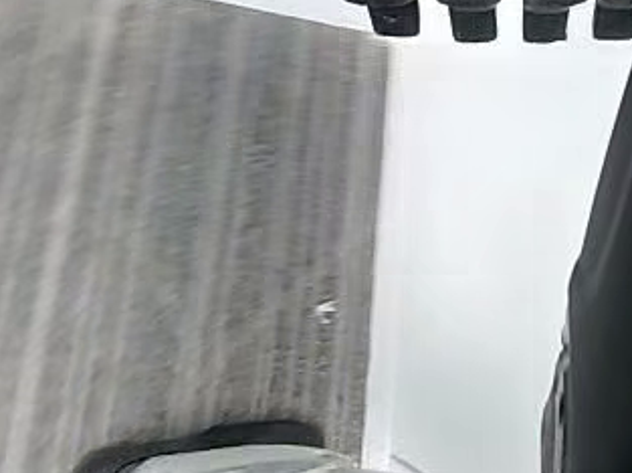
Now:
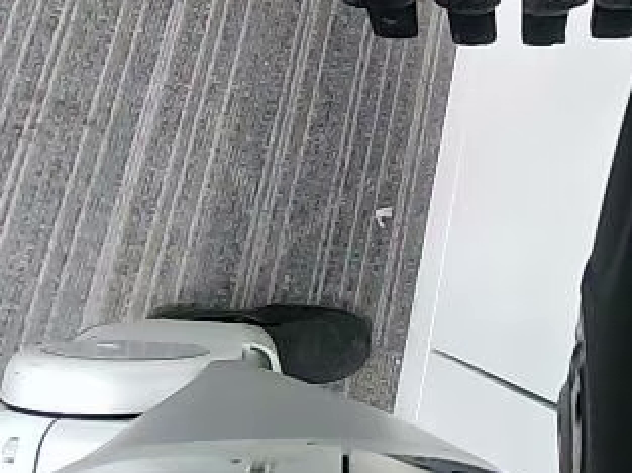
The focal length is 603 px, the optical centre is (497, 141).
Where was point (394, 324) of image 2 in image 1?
[349, 424]
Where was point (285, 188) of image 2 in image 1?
[217, 299]
